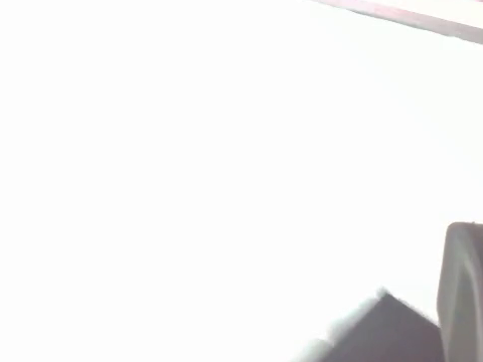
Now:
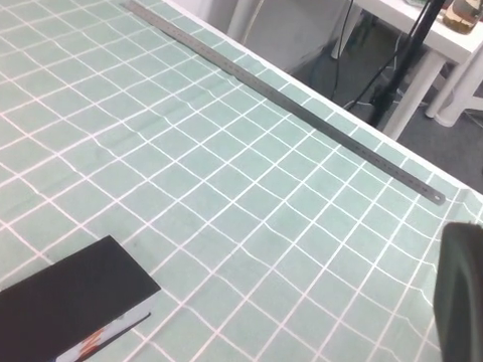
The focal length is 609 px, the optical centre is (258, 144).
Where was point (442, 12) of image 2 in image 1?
out of view
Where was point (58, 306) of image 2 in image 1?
out of view
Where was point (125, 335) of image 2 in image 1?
out of view
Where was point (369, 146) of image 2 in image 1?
out of view
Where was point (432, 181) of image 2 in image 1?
out of view
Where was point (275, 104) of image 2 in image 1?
out of view
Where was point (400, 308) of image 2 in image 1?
out of view
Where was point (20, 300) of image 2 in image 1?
out of view
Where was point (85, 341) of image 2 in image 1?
out of view
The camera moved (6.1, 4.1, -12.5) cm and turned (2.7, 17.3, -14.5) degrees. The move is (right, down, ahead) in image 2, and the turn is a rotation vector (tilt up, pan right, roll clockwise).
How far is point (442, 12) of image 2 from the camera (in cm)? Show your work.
Match in image 1: out of view, so can't triangulate
Depth ≈ 123.5 cm
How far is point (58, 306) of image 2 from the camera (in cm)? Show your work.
Match in image 1: out of view, so can't triangulate
Depth ≈ 44.7 cm
